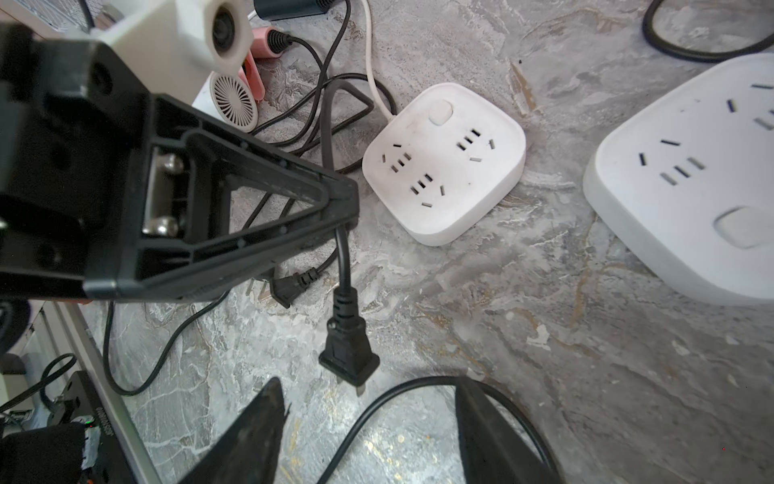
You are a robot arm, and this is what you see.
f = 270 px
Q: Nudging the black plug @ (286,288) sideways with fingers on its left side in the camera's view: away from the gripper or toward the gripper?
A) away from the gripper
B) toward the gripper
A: B) toward the gripper
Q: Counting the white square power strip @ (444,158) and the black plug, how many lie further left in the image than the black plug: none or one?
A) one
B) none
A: B) none
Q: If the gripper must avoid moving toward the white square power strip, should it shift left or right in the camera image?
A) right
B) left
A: B) left
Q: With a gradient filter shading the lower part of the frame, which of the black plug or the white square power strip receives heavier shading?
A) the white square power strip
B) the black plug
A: B) the black plug
